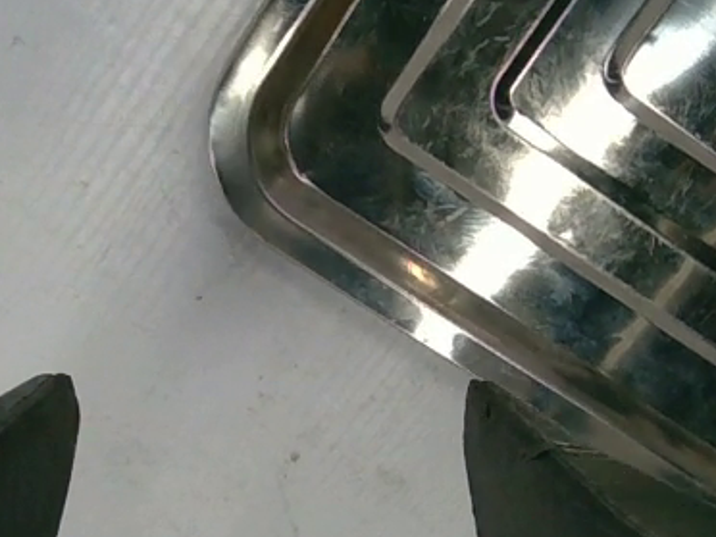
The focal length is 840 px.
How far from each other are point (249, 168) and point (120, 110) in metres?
0.041

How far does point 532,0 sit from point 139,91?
109 mm

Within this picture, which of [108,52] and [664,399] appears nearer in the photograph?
[108,52]

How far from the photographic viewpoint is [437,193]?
24.2cm

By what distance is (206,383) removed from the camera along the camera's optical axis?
25.6 centimetres

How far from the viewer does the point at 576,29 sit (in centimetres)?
23.0

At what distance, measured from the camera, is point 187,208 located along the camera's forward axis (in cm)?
24.0

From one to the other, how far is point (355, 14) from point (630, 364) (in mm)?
133

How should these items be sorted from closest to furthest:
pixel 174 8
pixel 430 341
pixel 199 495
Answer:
pixel 174 8
pixel 430 341
pixel 199 495

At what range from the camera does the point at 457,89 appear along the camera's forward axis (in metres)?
0.233

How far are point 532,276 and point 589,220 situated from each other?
0.074 ft

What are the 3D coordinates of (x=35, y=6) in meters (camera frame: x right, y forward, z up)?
(-0.088, 0.222, 0.071)

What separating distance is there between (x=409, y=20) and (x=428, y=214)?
0.177ft

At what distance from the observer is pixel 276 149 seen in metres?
0.235

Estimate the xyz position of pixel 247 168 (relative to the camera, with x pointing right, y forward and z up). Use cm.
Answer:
(-3.1, 23.0, 2.7)

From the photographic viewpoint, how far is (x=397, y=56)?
230 mm

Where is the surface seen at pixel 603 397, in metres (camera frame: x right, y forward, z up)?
(0.074, 0.258, -0.039)

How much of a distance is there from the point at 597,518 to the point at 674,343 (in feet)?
0.610

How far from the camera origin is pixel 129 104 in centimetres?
23.1

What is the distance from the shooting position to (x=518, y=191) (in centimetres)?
24.2

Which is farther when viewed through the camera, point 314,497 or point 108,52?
point 314,497

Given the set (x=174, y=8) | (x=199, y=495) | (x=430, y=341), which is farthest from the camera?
(x=199, y=495)

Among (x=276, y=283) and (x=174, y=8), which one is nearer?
(x=174, y=8)
